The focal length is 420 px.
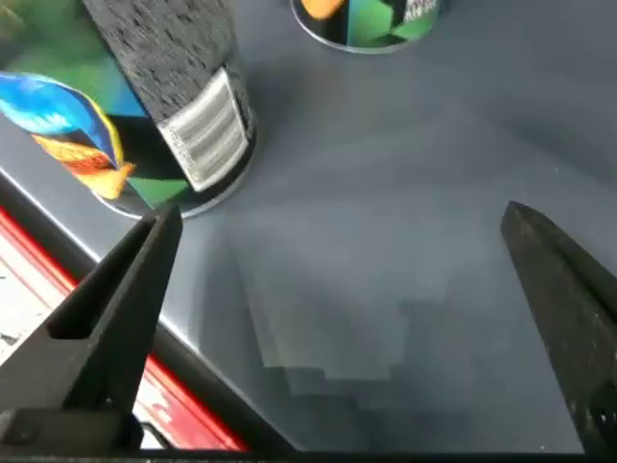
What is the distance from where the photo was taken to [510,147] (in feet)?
0.507

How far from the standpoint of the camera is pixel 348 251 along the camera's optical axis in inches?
5.47

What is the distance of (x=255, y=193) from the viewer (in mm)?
148

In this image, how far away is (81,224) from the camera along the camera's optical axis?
14.5cm

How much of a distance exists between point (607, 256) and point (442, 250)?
0.178 feet

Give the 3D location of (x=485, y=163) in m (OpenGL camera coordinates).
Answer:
(0.064, 0.024, -0.152)

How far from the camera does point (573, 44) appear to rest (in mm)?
173

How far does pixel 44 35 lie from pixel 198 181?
63 mm

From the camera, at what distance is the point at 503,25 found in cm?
17.7

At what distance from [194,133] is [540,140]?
0.125 m

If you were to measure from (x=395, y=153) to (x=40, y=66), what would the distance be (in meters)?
0.112

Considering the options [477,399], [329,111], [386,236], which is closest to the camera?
[477,399]

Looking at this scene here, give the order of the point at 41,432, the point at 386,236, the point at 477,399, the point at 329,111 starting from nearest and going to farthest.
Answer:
1. the point at 41,432
2. the point at 477,399
3. the point at 386,236
4. the point at 329,111

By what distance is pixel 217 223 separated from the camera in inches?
5.65

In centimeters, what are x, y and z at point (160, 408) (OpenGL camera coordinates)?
(-4.6, -5.4, -12.8)

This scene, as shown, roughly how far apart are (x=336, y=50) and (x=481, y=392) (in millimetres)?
137

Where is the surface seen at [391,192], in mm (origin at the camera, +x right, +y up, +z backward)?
(29, 14, -148)

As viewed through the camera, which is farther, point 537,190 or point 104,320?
point 537,190

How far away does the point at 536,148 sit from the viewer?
6.08 inches

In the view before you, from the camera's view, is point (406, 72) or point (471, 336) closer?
point (471, 336)

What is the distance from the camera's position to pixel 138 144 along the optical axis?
10.6 centimetres

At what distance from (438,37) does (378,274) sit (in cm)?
10.8

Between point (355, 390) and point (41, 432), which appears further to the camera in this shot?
point (355, 390)
